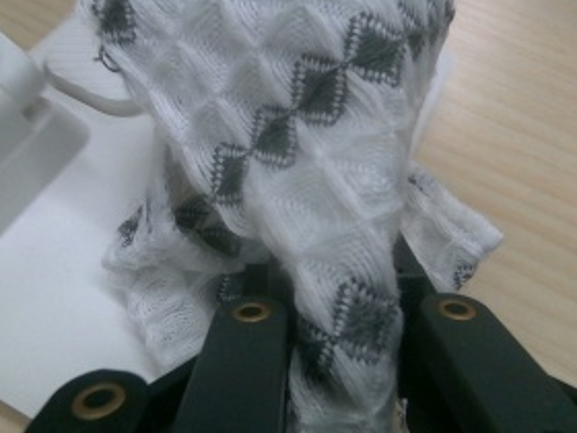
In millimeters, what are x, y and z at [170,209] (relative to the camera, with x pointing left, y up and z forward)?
(22, 1, 85)

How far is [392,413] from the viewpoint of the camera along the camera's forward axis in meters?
0.074

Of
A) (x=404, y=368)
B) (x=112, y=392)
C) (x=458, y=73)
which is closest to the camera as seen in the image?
(x=112, y=392)

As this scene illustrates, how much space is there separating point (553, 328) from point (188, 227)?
0.113 meters

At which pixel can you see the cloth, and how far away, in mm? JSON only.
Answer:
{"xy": [295, 118], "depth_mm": 74}

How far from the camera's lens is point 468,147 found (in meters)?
0.164

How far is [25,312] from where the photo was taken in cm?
10.5

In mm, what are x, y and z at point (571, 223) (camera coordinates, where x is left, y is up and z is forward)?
(-97, -2, 152)

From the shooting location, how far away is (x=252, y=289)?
3.17 inches

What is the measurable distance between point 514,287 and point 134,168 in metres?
0.119

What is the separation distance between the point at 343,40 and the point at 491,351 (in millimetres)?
51

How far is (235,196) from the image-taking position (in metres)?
0.080

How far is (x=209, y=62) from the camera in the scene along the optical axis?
0.075 metres

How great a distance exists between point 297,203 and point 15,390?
76 mm

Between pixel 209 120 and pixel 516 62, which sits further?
pixel 516 62

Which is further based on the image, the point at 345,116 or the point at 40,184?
the point at 40,184

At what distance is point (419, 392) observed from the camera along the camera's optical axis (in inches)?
2.91

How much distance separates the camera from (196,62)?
7.5cm
